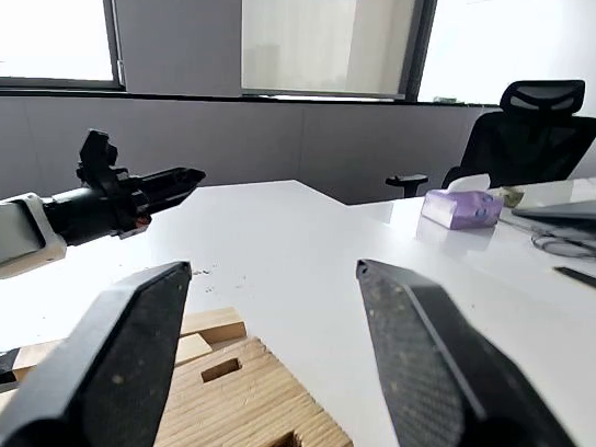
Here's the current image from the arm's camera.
1. what's the real distance the point at x=23, y=54 to the point at x=342, y=442
Roughly is fine.
62 inches
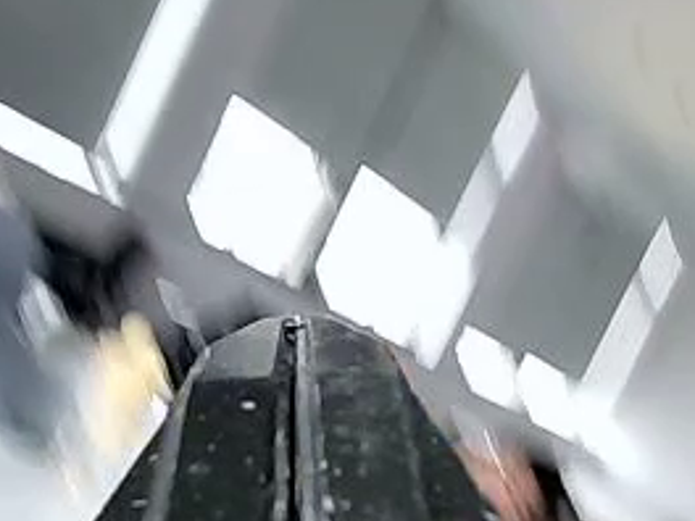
2. what's the real distance the point at x=248, y=348 to the point at x=493, y=519
Roughly is fine.
1 inch
